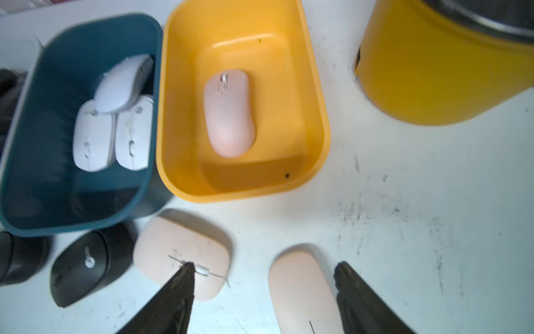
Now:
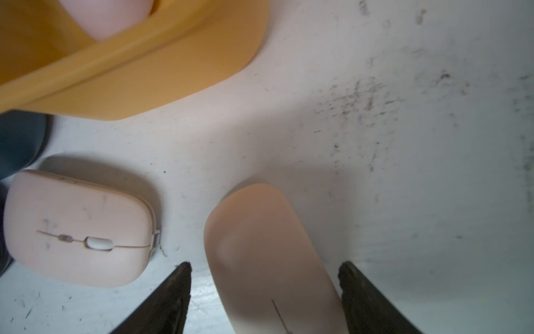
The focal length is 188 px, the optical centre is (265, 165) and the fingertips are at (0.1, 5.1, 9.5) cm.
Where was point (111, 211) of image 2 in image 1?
[212, 252]
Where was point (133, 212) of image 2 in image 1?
[223, 254]
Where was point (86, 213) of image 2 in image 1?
[198, 250]
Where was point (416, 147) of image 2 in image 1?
[382, 245]
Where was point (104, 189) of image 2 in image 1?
[209, 238]
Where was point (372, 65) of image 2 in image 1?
[360, 196]
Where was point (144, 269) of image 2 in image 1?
[218, 292]
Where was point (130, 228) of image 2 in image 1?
[220, 264]
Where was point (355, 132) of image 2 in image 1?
[350, 230]
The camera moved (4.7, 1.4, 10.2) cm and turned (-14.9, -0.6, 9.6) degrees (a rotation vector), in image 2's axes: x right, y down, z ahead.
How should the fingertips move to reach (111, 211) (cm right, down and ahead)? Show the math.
Same point in image 1: (212, 252)
Lens distortion: small
With the camera's turn undone = (212, 252) rotated by (14.9, 0.6, -9.6) degrees = (228, 205)
Parallax in x = 228 - 111 = 117 px
Pixels from centre = 228 - 265 = -37 px
Depth = (focal length * move right - pixels from centre * move ahead) / parallax = (188 * 4.7 - (-37) * 10.2) / 117 = (883.6 - (-377.4)) / 117 = 1261 / 117 = 10.8 cm
Right of the camera: about -8.9 cm
Down from the camera: about 2.5 cm
Offset = (right, down, depth) - fingertips = (-8.9, 2.5, 10.8) - (0.1, 5.1, 9.5) = (-9.0, -2.6, 1.3) cm
If I closed now, would that point be between the fingertips? no
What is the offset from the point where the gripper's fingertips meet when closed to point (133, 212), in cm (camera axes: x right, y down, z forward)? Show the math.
Same point in image 1: (223, 254)
Lens distortion: small
With the camera's turn undone = (223, 254) rotated by (14.9, 0.6, -9.6) degrees = (239, 205)
Parallax in x = 239 - 133 = 106 px
Pixels from centre = 239 - 265 = -26 px
Depth = (focal length * move right - pixels from centre * move ahead) / parallax = (188 * 4.7 - (-26) * 10.2) / 106 = (883.6 - (-265.2)) / 106 = 1148.8 / 106 = 10.8 cm
Right of the camera = (x - centre x) * depth / focal length = (133 - 265) * 10.8 / 188 = -7.6 cm
Down from the camera = (y - centre y) * depth / focal length = (212 - 165) * 10.8 / 188 = 2.7 cm
Offset = (right, down, depth) - fingertips = (-7.6, 2.7, 10.8) - (0.1, 5.1, 9.5) = (-7.7, -2.4, 1.3) cm
If I closed now, would that point be between the fingertips? no
